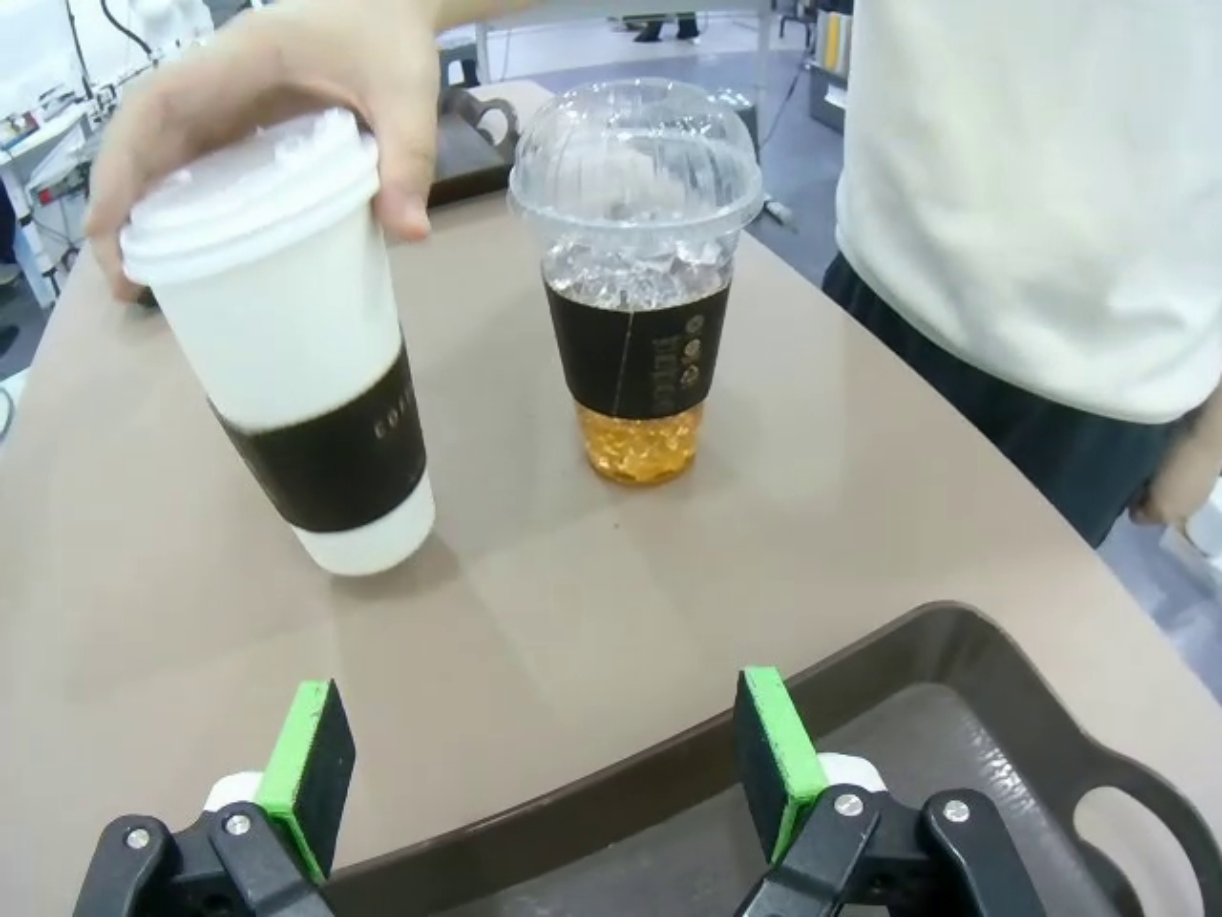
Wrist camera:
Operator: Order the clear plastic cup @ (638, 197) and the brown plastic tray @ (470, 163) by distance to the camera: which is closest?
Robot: clear plastic cup
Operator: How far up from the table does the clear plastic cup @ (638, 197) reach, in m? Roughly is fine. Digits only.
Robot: 0.17
